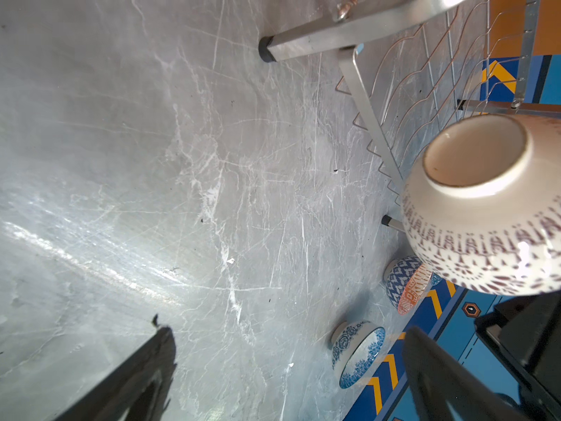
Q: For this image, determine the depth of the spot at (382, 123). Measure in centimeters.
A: 29.6 cm
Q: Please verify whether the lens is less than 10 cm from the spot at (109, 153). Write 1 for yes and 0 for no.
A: 0
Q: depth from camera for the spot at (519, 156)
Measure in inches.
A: 4.4 in
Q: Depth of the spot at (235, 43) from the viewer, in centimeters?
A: 16.9 cm
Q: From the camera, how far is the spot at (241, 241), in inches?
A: 9.3 in
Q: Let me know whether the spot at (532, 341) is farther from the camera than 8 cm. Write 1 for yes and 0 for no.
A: 1
